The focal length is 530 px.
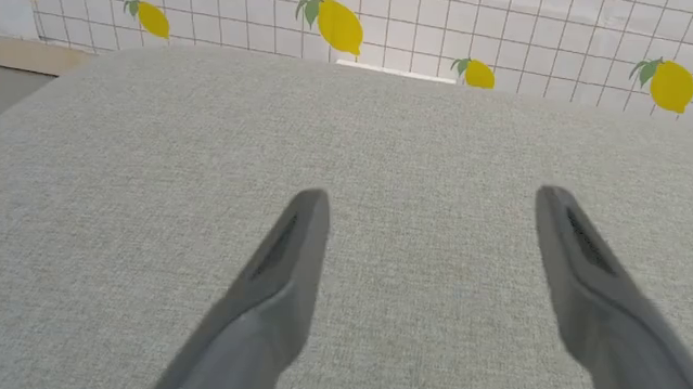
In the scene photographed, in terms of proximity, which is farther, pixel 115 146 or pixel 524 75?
pixel 524 75

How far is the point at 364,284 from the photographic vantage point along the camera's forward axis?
0.244 meters

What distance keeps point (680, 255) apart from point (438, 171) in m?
0.139

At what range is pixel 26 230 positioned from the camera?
10.46 inches

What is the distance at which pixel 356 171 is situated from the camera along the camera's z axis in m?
0.314

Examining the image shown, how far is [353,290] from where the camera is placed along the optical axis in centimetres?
24.1

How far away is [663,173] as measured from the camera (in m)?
0.325

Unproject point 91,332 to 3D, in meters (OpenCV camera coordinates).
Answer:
(-0.098, 0.053, 0.223)

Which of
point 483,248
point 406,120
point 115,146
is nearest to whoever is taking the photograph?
point 483,248

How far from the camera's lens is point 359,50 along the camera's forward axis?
3.117ft

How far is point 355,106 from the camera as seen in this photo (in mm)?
380

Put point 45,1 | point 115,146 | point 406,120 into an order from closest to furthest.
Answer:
point 115,146 → point 406,120 → point 45,1

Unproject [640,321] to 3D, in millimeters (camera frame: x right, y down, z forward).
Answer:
(50, 22, 86)

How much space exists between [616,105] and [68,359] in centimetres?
91.0

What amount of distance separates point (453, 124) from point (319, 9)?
0.628m

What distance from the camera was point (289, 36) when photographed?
0.964 meters

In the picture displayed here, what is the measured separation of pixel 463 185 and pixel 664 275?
11.5cm

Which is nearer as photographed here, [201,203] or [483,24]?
[201,203]

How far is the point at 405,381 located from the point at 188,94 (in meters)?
0.261

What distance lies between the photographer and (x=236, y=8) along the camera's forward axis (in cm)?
95.5

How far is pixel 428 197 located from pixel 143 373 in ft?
0.530

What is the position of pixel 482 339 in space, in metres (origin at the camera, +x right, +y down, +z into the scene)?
(0.056, 0.060, 0.219)

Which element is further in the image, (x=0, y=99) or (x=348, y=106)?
(x=0, y=99)
